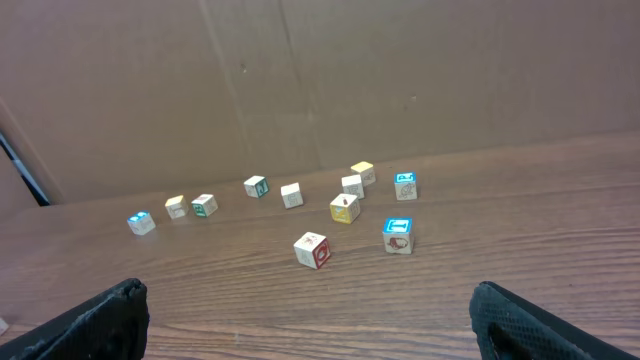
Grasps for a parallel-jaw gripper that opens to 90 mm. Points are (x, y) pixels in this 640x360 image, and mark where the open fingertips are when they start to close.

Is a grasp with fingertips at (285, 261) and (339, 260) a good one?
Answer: Yes

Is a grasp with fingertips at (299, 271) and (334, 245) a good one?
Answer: Yes

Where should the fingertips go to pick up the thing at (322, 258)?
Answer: [[286, 271], [340, 242]]

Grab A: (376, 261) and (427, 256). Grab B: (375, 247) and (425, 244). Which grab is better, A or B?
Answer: B

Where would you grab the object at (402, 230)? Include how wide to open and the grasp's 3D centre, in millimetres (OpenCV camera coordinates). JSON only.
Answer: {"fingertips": [[377, 241], [423, 241]], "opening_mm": 54, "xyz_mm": [99, 75, 386]}

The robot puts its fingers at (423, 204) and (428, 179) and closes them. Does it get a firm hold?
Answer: No

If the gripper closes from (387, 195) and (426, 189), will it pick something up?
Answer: Yes

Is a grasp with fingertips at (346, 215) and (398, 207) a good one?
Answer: No

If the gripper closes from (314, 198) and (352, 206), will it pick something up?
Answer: No

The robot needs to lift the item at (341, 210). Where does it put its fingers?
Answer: [[321, 216], [372, 210]]

